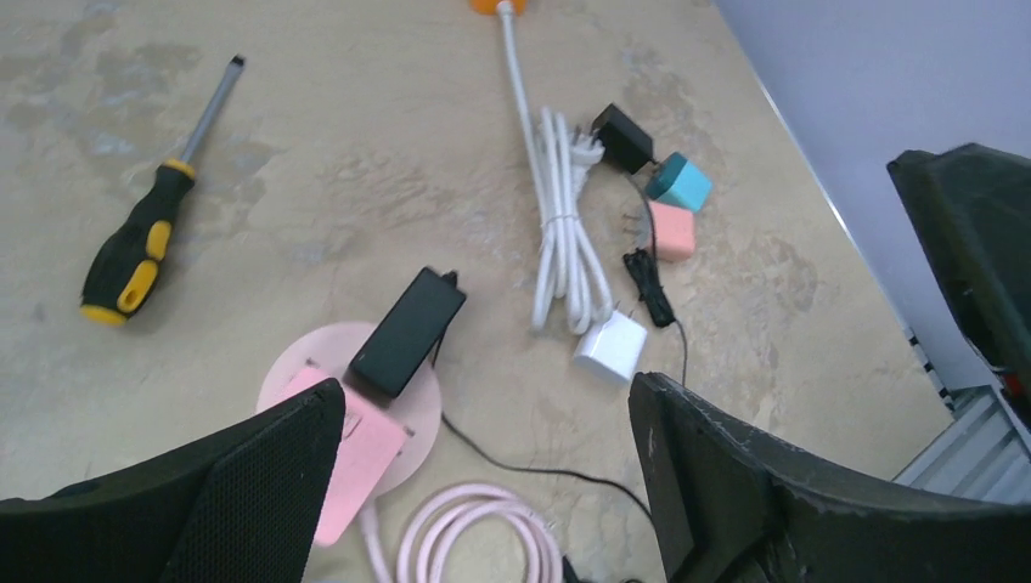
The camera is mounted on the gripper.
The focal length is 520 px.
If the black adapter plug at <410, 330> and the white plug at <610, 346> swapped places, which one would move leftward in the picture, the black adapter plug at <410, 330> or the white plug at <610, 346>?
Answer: The white plug.
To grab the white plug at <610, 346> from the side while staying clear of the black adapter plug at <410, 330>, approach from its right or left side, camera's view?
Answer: Right.
